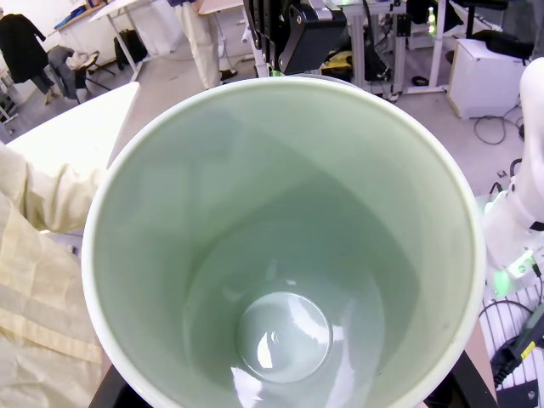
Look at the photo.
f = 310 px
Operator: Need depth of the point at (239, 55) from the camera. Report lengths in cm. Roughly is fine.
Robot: 268cm
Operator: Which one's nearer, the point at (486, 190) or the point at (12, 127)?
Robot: The point at (486, 190)
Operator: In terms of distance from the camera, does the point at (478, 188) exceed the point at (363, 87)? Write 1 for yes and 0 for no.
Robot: 0
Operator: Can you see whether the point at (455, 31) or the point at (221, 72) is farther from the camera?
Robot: The point at (221, 72)
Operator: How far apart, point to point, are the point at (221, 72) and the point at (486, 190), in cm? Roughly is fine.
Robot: 223cm
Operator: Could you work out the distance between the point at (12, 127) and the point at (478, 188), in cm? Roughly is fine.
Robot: 572cm
